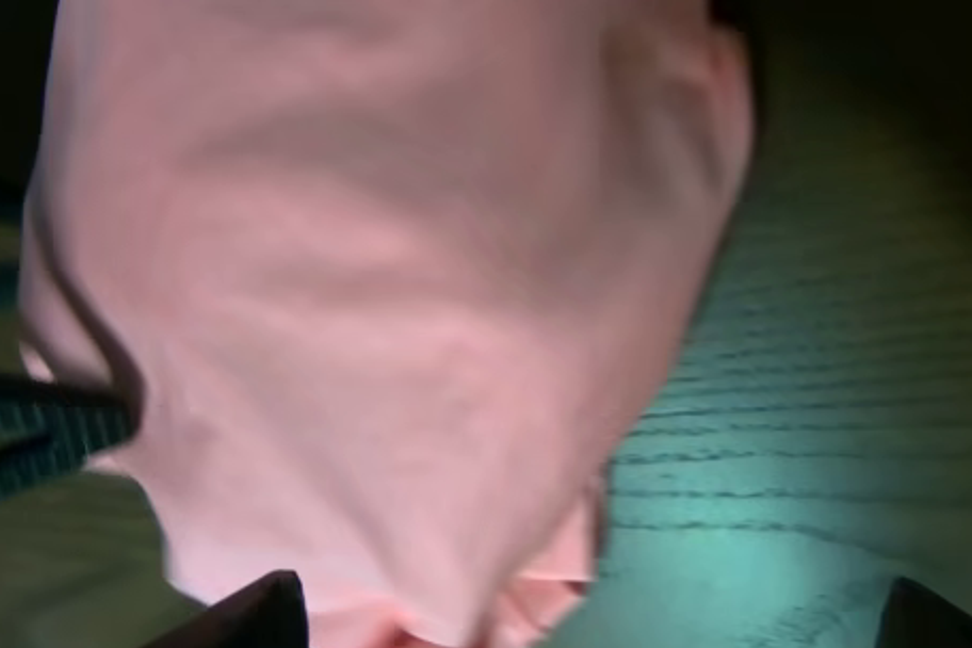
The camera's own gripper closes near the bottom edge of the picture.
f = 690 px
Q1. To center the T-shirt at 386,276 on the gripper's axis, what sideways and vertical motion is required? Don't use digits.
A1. Left by two inches / up by one inch

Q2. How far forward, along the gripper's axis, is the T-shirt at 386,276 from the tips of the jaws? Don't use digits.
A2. Three inches

